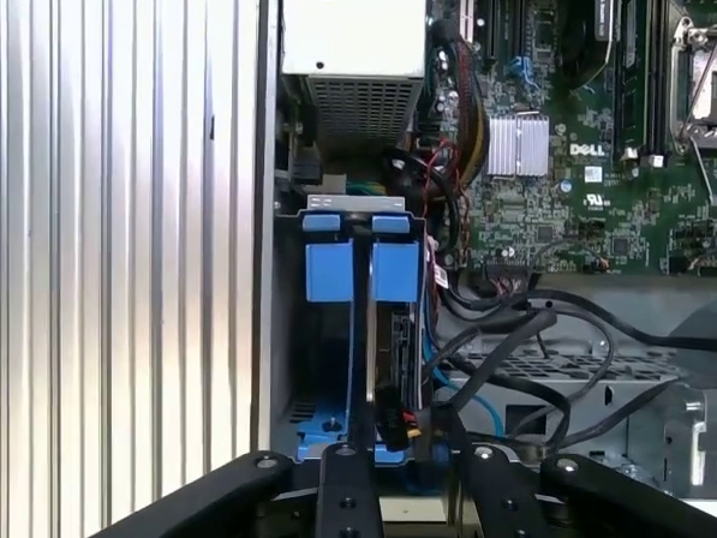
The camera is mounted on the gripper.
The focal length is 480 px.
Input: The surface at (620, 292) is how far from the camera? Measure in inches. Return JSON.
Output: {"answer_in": 14.4}
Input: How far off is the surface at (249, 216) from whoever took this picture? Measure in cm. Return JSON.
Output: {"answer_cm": 36.9}
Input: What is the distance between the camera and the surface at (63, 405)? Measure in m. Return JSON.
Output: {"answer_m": 0.361}
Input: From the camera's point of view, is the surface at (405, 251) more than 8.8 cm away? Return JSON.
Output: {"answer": true}
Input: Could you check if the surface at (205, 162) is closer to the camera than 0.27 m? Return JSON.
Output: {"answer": false}
